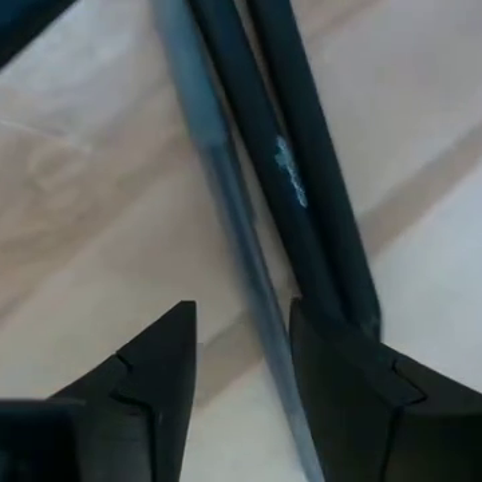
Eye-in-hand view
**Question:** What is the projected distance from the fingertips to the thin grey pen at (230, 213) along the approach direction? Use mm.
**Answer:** 16 mm.

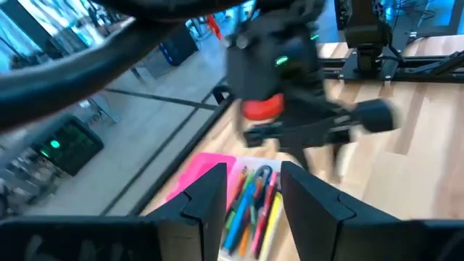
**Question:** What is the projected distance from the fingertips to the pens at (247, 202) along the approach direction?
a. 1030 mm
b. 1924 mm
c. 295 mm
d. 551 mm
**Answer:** c. 295 mm

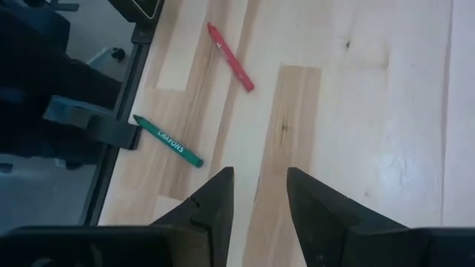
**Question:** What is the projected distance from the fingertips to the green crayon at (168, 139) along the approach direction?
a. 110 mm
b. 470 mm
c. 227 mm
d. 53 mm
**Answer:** a. 110 mm

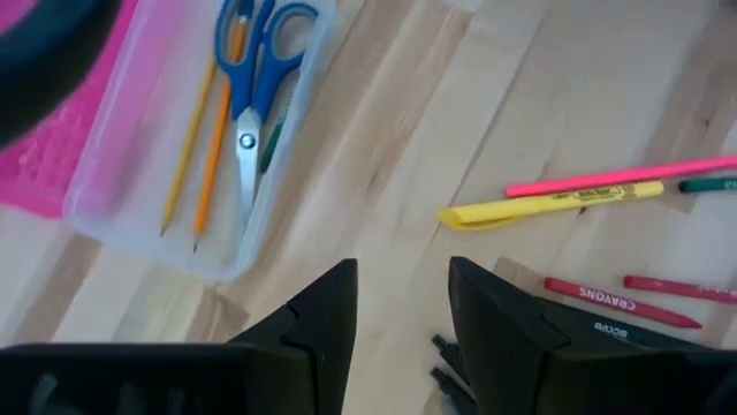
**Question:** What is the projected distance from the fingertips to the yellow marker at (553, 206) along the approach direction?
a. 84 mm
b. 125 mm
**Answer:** b. 125 mm

